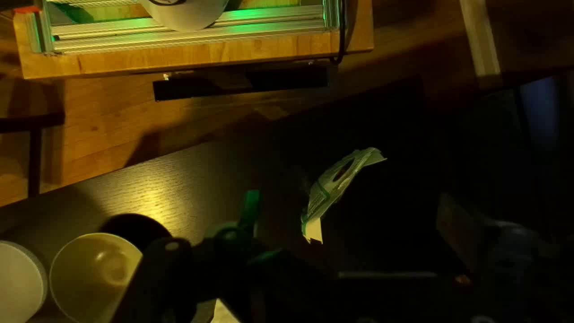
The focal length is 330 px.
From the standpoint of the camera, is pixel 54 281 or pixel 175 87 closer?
pixel 54 281

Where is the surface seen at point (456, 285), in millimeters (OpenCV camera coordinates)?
(48, 35, 94)

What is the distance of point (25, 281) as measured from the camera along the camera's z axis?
0.59 metres

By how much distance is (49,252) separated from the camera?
1.939 ft

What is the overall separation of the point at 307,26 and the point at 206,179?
315 millimetres

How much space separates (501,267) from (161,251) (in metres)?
0.10

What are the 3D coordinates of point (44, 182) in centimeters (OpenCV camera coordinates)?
(-97.2, 7.5, 131.0)

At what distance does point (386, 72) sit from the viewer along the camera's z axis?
124.1 cm

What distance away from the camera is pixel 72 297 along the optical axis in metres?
0.56

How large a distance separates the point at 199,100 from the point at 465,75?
101.8cm

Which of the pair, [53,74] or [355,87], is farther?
[355,87]

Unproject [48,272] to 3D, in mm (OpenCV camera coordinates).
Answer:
(-436, 197, 596)

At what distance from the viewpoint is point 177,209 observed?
1.917ft

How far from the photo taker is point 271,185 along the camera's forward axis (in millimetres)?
581

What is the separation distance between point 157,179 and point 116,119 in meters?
0.87

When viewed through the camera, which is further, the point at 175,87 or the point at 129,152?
the point at 129,152

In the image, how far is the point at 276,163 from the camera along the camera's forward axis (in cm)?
57.6

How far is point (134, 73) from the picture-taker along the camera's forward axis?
0.61 meters

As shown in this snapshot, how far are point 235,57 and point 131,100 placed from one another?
903 millimetres

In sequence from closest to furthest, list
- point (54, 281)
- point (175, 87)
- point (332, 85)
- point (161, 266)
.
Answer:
point (161, 266)
point (54, 281)
point (175, 87)
point (332, 85)

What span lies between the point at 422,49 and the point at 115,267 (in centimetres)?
120.3

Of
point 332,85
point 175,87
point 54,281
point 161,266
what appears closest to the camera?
point 161,266

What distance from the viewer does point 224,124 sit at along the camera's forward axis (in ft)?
4.21
